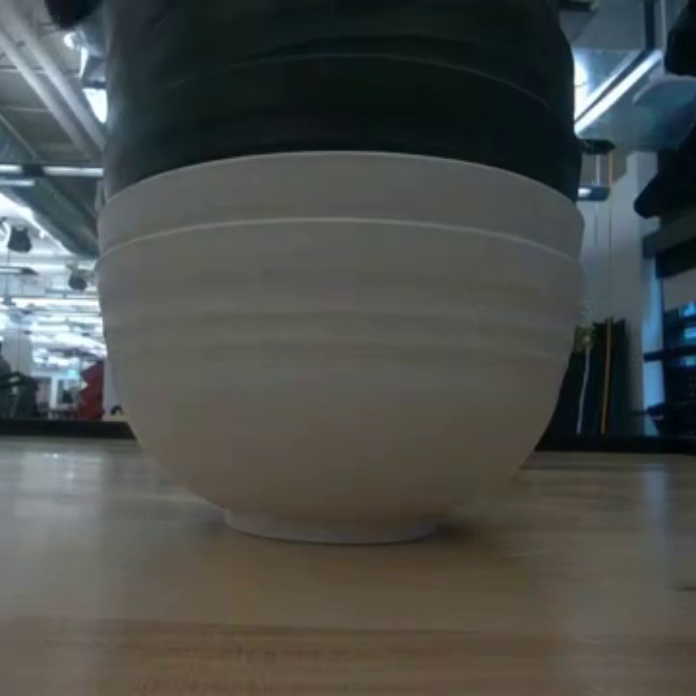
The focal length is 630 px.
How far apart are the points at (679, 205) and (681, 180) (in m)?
0.019
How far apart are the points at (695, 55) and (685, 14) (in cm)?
3.0
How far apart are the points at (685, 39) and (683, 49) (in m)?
0.010
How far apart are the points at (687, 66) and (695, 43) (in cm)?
2.6
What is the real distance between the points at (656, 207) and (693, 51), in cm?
10.9
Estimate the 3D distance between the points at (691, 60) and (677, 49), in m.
0.013
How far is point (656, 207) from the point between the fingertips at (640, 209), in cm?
1.1
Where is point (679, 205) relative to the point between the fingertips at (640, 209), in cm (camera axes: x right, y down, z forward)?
2.1, -0.1, -0.6
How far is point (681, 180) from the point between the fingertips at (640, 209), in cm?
2.7
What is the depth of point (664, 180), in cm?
38.5
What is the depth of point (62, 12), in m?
0.395
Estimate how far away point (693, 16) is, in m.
0.383
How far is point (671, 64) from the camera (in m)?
0.424
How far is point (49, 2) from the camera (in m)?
0.392
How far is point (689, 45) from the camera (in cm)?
39.9
